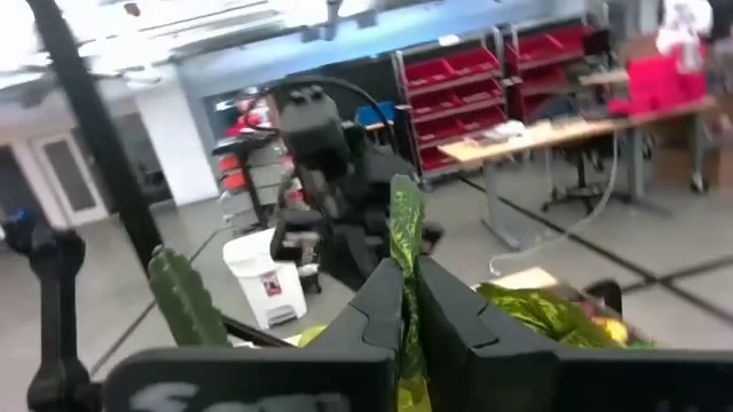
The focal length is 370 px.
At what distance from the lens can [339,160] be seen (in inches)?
15.37

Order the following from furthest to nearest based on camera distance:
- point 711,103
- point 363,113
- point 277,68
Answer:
point 277,68 > point 363,113 > point 711,103

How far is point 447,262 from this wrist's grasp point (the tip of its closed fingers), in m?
2.769

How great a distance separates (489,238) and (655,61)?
1.626 metres

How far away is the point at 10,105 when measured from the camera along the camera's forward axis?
178.84 inches

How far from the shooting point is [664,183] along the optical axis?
3.132 m

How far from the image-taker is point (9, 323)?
10.684ft

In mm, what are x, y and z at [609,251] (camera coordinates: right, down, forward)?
(1595, 283, 2417)

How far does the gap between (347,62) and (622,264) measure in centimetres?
369.8

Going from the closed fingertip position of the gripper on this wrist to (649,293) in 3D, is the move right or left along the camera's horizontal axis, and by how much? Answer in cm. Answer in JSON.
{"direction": "right", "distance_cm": 148.8}

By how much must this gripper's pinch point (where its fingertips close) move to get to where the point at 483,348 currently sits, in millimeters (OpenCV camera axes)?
(8, 3, -52)

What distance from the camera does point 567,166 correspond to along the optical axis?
337.5cm

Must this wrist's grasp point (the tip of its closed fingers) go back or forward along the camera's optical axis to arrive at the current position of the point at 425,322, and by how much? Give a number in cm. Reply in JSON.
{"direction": "back", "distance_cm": 2.4}

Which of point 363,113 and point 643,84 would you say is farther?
point 363,113

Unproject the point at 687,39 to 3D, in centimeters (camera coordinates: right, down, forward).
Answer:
(224.5, -118.5, 257.3)

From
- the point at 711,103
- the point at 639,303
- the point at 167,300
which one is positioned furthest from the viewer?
the point at 711,103

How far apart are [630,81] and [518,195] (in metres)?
1.465

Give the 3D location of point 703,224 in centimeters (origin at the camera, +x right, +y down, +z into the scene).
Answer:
(224.1, 11.1, 244.2)

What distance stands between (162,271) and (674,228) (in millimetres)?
3073

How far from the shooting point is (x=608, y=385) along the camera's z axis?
0.035 m

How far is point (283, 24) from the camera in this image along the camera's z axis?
4627 millimetres

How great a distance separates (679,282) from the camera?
6.478ft

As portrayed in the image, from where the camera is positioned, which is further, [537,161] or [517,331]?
[537,161]

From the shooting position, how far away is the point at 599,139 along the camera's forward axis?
2.912 m

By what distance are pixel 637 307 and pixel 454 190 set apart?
261.8 centimetres

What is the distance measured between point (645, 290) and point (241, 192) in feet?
8.224
